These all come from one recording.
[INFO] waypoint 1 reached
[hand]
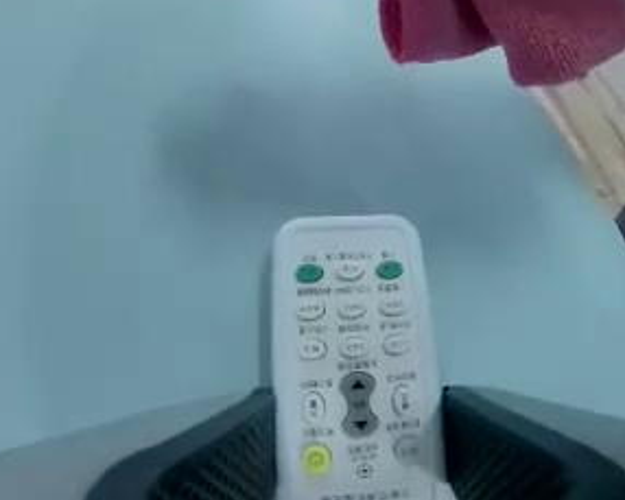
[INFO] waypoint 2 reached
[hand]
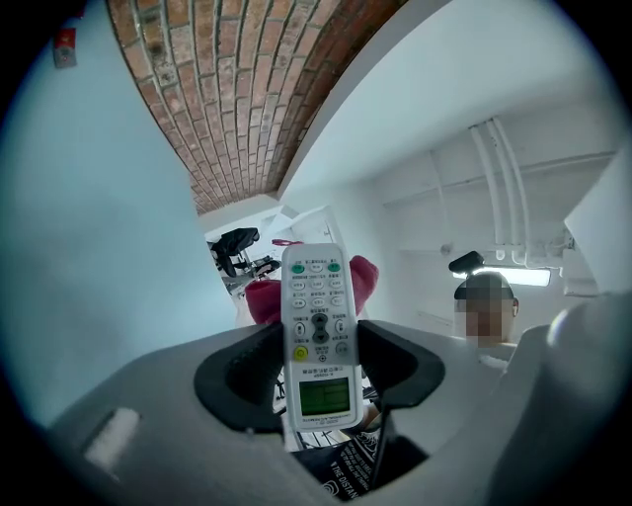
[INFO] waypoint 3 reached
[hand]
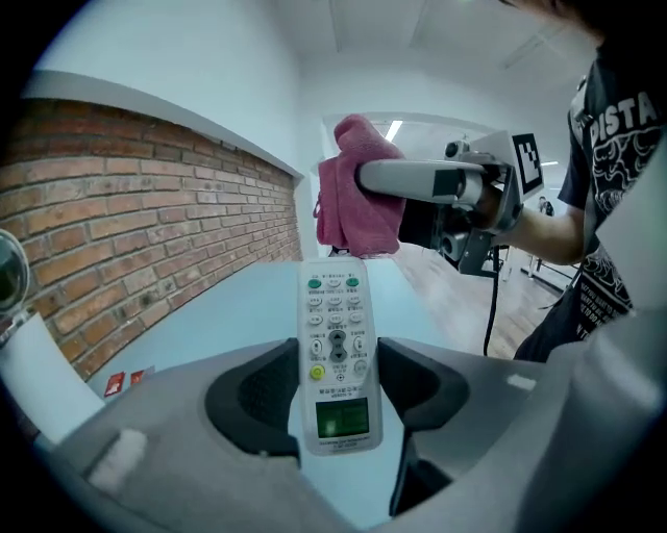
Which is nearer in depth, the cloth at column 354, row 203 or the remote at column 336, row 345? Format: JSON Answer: {"value": "remote"}
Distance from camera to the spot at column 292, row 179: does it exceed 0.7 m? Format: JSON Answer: {"value": true}
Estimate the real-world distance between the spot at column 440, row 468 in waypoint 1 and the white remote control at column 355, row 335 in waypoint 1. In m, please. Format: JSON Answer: {"value_m": 0.046}
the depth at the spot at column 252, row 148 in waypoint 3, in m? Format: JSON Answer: {"value_m": 0.702}
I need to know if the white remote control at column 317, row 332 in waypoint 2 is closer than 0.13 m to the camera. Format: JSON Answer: {"value": true}
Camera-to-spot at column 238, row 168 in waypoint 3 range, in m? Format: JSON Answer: {"value_m": 0.730}
